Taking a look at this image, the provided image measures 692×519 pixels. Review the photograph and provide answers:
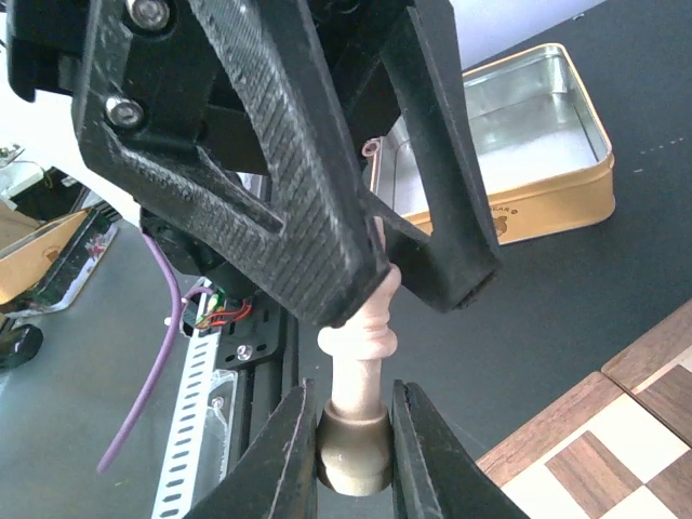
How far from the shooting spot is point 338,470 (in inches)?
3.11

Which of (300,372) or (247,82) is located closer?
(247,82)

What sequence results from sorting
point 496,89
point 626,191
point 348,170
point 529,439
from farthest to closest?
1. point 496,89
2. point 626,191
3. point 529,439
4. point 348,170

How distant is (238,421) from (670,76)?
0.48 meters

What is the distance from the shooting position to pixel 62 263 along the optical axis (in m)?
0.63

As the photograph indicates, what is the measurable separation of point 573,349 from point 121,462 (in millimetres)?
394

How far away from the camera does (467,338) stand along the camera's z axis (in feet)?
1.01

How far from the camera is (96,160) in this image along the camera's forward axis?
0.295 ft

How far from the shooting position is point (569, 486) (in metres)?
0.21

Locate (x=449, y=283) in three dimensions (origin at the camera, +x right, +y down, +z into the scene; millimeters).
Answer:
(21, 5, 83)

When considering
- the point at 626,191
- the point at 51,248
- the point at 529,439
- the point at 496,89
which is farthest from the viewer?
the point at 51,248

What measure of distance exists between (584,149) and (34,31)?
0.40 m

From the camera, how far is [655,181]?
12.41 inches

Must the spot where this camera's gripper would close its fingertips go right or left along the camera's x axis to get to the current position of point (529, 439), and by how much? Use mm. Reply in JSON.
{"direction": "right", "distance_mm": 99}

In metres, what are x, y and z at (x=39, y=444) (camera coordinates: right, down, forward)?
(-0.333, 0.203, 0.462)

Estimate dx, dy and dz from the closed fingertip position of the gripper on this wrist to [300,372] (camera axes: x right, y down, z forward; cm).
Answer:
(-3.8, 6.2, 26.4)

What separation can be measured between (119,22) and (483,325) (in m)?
0.29

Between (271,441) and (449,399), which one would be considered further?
(449,399)

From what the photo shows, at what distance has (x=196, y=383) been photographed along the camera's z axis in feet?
1.33

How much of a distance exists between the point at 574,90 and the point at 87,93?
1.256ft

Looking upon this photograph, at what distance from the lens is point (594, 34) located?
46.2 centimetres

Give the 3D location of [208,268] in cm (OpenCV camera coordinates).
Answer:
(-12.0, 0.7, 38.1)

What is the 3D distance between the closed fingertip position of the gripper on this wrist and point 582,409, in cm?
18.6

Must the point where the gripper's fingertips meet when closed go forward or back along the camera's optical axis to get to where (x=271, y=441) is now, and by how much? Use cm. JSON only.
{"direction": "back", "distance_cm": 3.0}

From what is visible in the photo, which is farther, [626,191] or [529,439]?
[626,191]

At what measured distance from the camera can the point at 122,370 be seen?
1.560 feet

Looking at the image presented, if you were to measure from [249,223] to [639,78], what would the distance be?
46.0 centimetres
